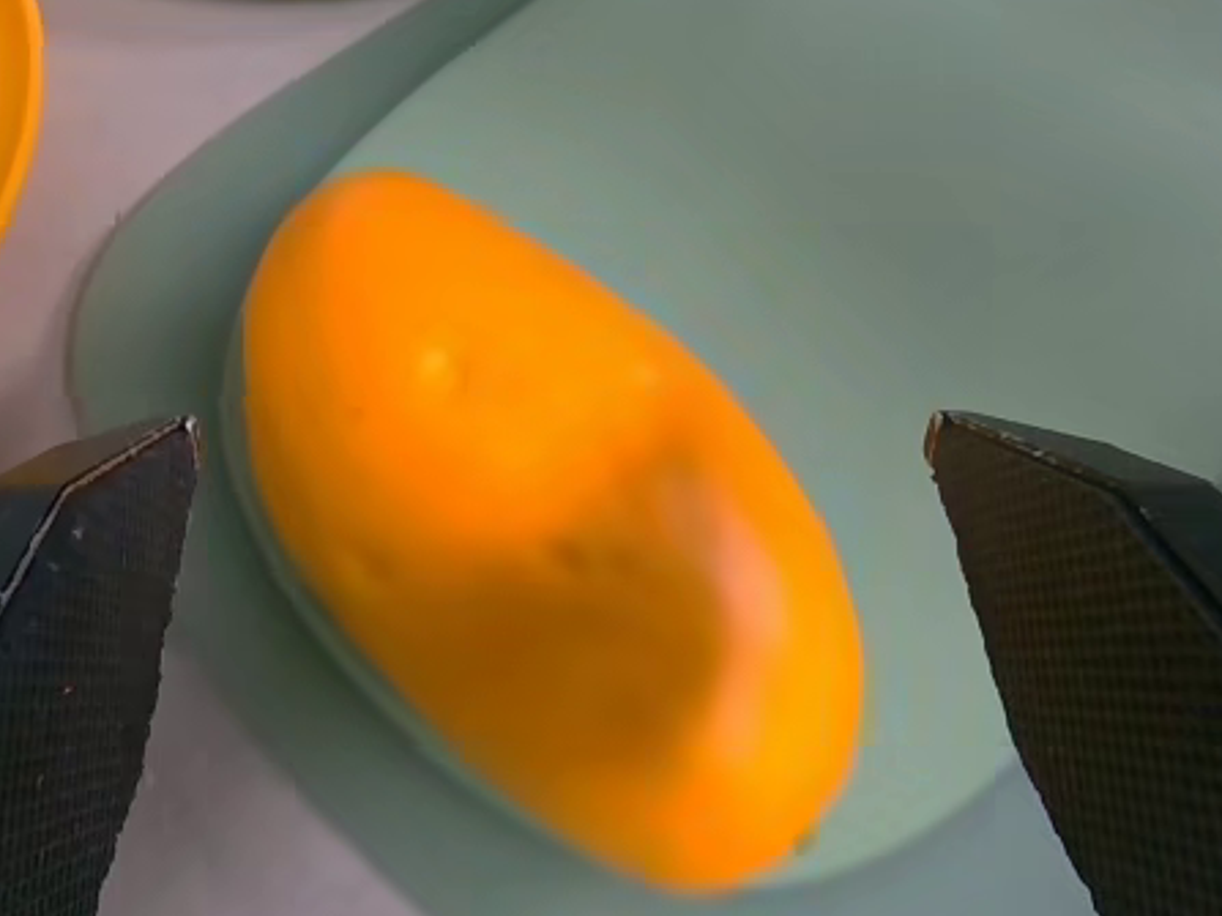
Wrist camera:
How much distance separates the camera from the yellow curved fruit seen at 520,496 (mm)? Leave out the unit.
119

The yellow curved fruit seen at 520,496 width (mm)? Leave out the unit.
53

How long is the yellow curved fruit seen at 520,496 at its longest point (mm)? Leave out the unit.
95

